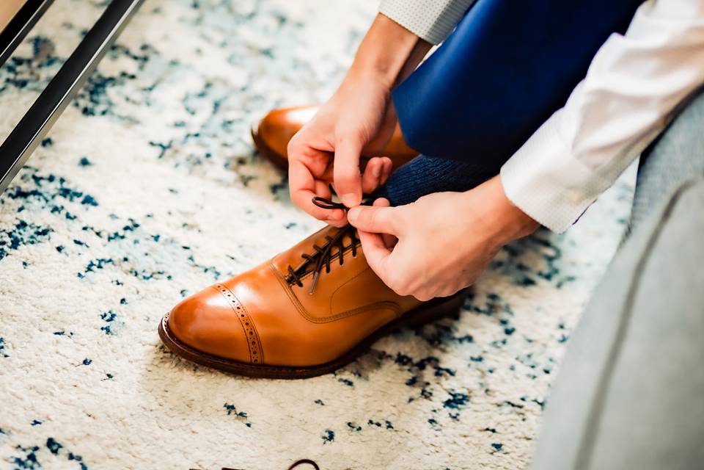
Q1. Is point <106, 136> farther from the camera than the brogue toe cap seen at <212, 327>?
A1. Yes

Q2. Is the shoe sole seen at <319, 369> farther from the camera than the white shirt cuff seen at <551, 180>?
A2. Yes

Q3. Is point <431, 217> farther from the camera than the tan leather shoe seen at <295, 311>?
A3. No

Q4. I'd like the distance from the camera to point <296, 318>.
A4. Approx. 807mm

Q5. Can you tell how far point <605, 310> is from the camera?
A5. Approx. 582mm

